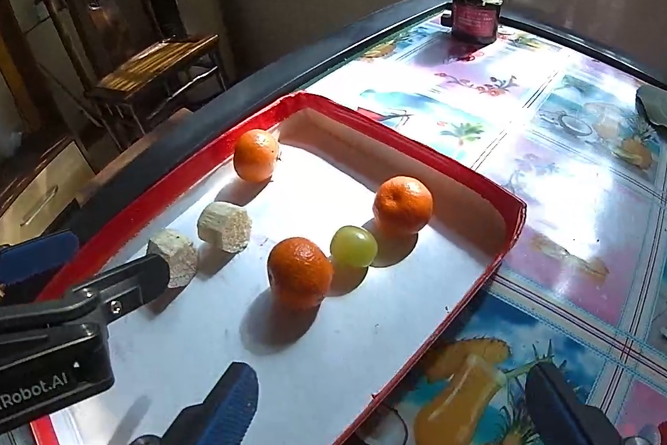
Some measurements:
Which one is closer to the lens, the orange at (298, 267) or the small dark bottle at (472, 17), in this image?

orange

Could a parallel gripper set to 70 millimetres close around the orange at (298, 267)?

Yes.

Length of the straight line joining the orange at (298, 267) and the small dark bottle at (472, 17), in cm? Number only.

36.6

